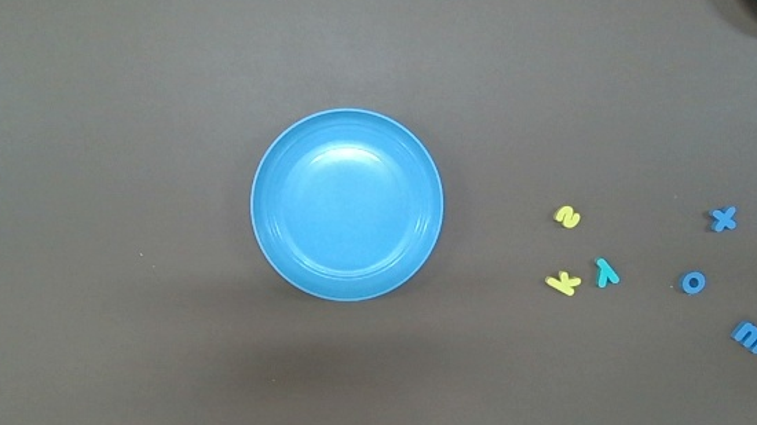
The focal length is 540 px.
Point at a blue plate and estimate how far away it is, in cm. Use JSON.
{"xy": [348, 184], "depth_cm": 55.8}
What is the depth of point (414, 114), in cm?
55.4
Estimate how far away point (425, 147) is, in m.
0.560
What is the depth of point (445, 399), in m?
0.611
